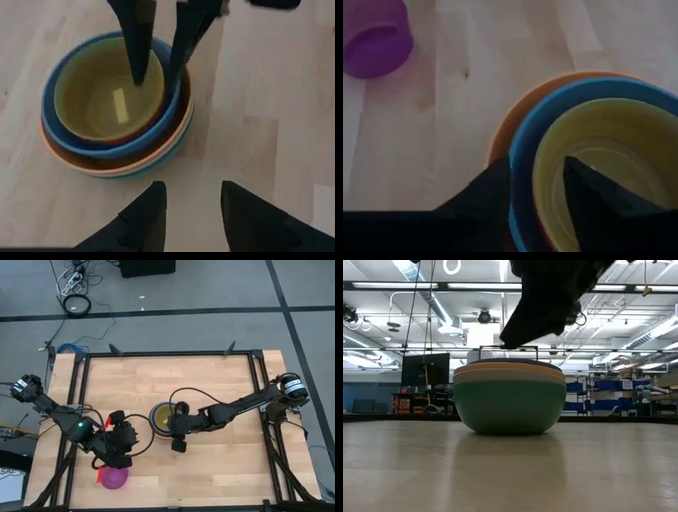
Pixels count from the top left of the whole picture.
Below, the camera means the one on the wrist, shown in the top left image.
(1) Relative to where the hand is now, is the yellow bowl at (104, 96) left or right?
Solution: Left!
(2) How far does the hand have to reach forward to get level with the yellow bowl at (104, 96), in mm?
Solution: It's 231 mm.
